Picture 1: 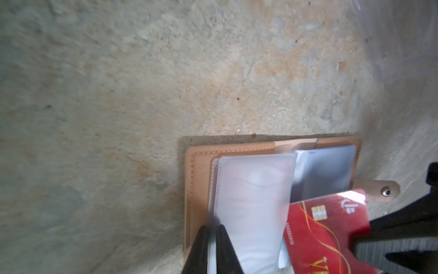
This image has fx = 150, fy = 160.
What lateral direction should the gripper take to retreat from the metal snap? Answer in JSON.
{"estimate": "left"}
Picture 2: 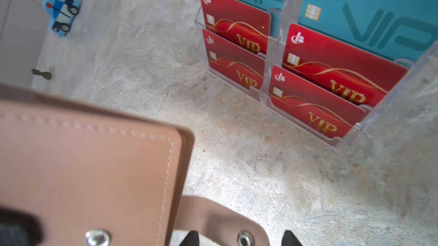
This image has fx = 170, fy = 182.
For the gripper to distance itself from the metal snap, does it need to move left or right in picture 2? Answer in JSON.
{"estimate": "right"}
